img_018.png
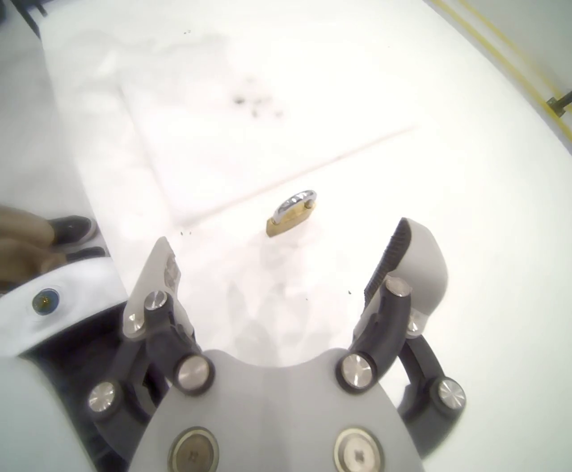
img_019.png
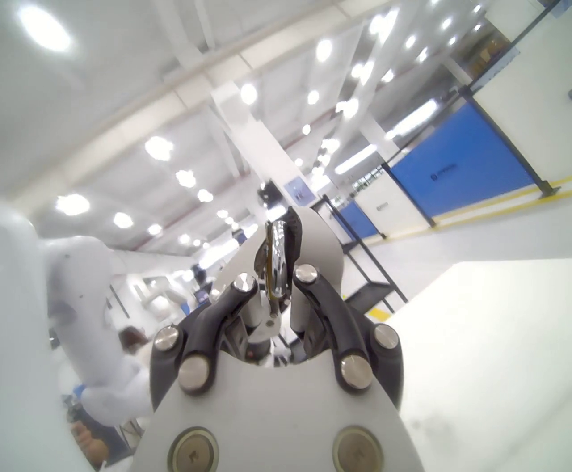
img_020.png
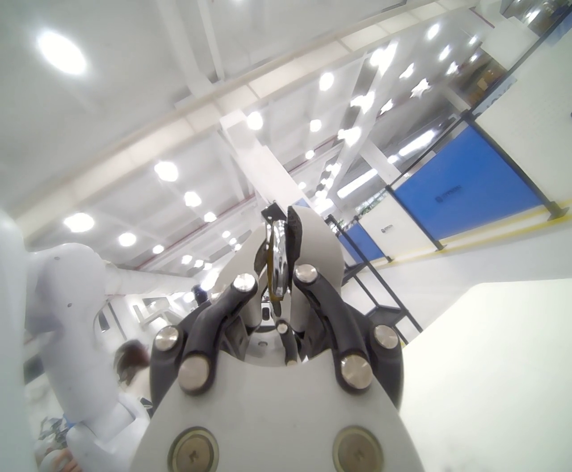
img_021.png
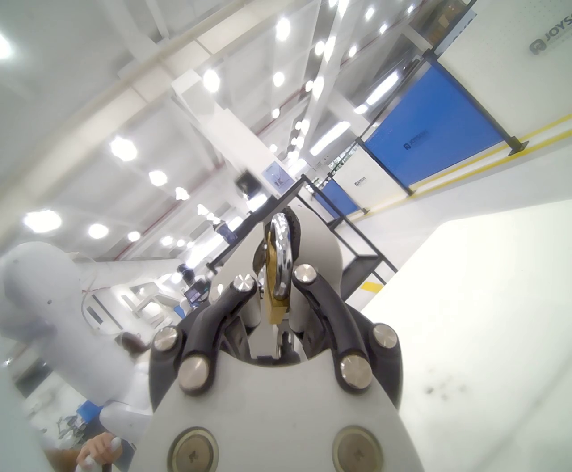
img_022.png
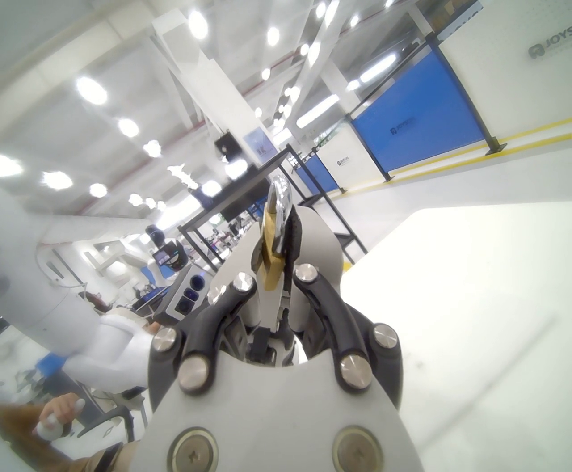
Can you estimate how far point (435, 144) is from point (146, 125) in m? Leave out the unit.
5.813

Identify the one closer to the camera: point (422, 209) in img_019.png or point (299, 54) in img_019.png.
point (422, 209) in img_019.png

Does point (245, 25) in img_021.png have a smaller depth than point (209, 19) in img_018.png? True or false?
false

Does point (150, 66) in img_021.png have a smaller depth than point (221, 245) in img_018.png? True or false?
false

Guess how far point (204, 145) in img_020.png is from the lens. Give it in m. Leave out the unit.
4.610

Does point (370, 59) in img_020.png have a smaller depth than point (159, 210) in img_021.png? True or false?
true

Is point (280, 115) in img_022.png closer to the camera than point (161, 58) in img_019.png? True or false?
false

